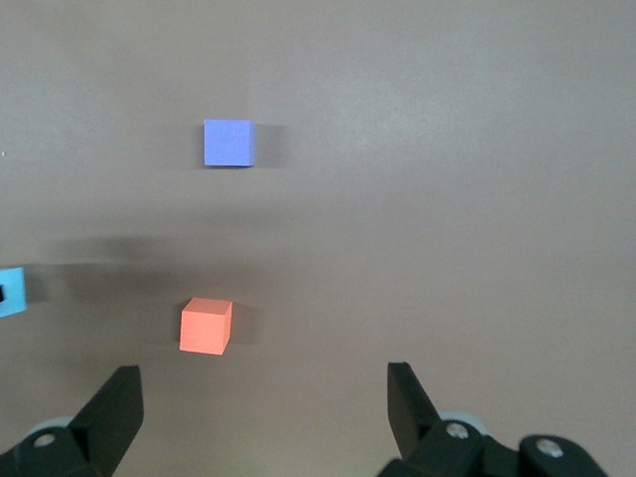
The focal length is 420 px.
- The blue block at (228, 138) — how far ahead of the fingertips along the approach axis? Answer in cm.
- 40.3 cm in the pointing direction.
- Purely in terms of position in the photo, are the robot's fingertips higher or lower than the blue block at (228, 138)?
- The robot's fingertips are lower in the photo.
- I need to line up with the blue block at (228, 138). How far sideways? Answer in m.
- Around 0.069 m to the left.
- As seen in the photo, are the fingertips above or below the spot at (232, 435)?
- The fingertips appear above the spot at (232, 435) in the photo.
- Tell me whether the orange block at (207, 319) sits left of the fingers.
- yes
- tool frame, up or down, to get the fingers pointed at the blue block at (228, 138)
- To aim directly at the blue block at (228, 138), the end effector must shift, in its own frame, up.
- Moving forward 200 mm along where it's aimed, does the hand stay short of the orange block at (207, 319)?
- yes
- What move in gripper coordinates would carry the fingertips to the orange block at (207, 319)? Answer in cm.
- Move the gripper 10.6 cm to the left, 13.2 cm down and 41.7 cm forward.
